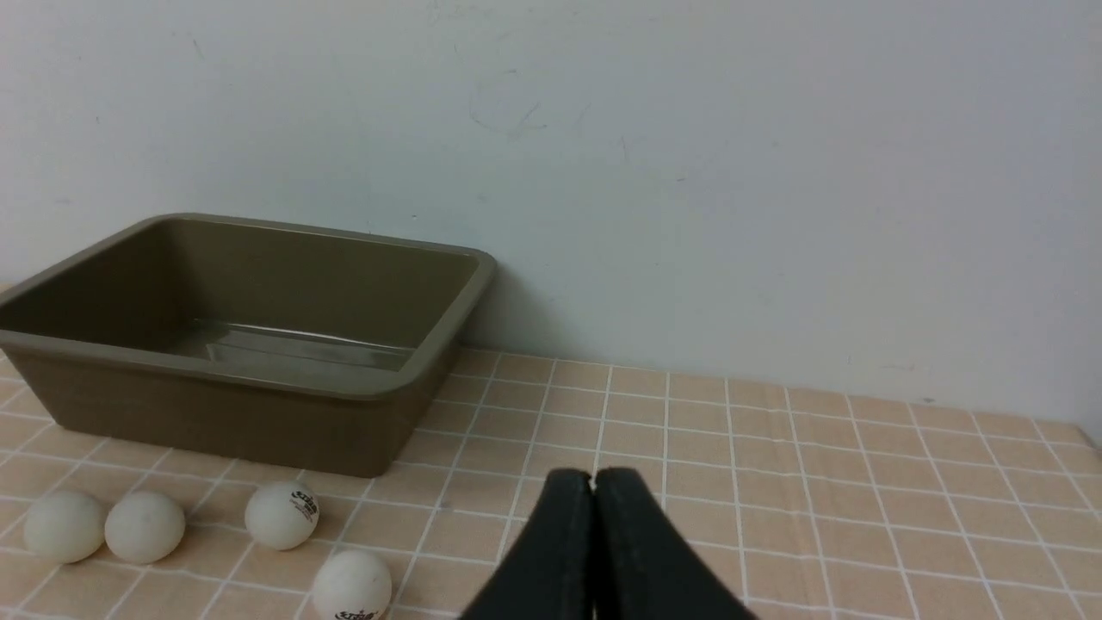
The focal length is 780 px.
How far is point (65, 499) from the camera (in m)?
0.448
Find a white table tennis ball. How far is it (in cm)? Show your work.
Location: (143, 530)
Opposite edges: (145, 492), (145, 563)
Size in the image = 563 - 492 = 71 px
Actual size ~ 3.9 cm
Distance from the camera = focal length * actual size / size in the image = 780 * 3.9 / 71 = 42.8 cm
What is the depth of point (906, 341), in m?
0.619
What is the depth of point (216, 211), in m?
0.674
